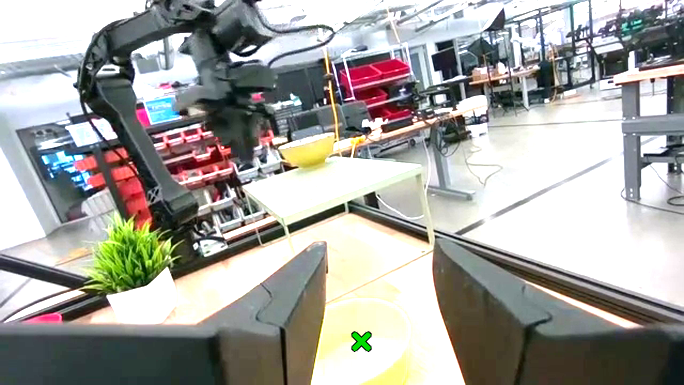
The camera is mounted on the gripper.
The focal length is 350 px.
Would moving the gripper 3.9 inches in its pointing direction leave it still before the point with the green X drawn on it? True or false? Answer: True
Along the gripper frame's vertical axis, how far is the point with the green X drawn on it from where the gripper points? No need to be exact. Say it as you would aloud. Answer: Down nine inches
